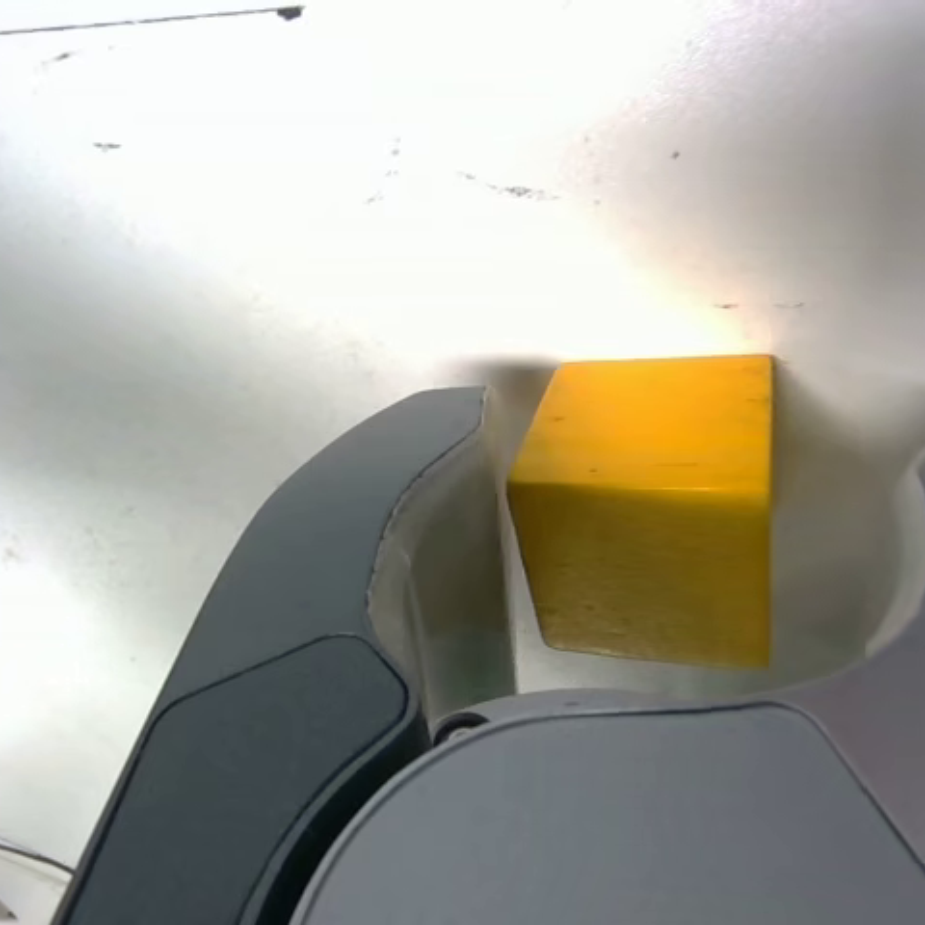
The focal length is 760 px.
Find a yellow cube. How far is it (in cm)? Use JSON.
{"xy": [638, 482], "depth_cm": 11.1}
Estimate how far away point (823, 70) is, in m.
0.108
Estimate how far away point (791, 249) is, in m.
0.124
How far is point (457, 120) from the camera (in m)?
0.128
